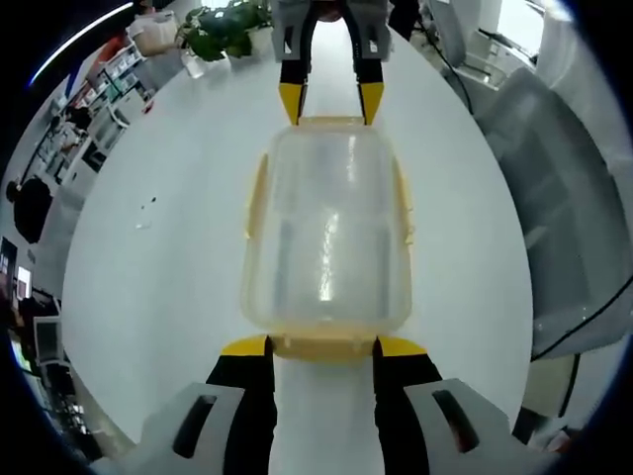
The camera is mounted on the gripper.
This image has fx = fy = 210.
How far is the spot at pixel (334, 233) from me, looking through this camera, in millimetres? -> 187 millimetres
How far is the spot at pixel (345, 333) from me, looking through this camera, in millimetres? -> 117 millimetres
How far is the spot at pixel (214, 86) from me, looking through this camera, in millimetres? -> 443 millimetres
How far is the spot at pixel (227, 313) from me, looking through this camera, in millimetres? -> 205 millimetres
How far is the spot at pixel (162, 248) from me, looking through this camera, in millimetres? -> 248 millimetres
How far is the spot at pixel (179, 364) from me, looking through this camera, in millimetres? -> 184 millimetres
